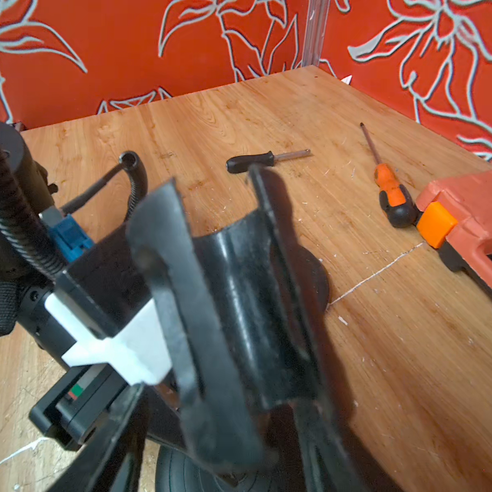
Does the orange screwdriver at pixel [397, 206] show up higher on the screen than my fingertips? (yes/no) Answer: yes
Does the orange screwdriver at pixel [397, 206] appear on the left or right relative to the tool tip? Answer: right
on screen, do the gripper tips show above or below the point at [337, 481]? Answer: above
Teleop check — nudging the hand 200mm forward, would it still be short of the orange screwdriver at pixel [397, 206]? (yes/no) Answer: yes
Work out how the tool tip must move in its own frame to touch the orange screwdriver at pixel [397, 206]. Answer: right by 206mm, down by 26mm, forward by 252mm
